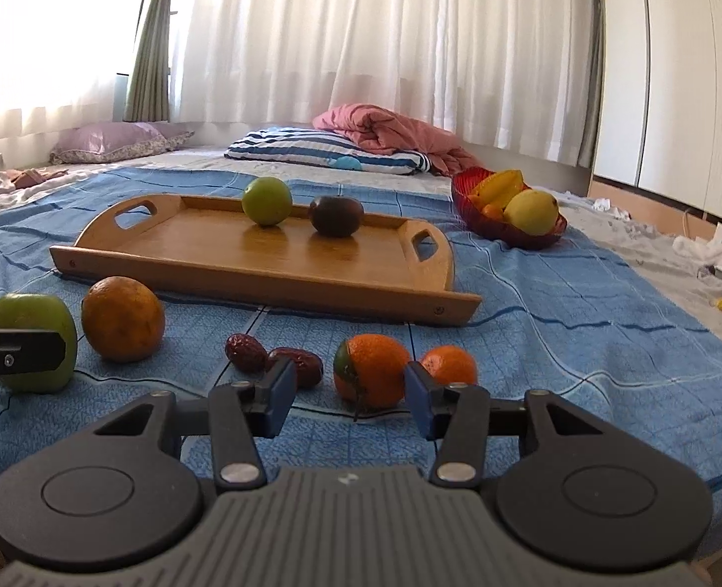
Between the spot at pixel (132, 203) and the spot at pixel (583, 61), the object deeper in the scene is the spot at pixel (583, 61).
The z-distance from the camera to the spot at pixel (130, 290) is 18 cm.
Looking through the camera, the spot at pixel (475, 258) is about 43 cm away.
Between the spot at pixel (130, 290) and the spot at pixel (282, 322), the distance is 11 cm.
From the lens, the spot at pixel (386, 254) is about 39 cm away.
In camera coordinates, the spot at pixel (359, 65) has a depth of 154 cm.
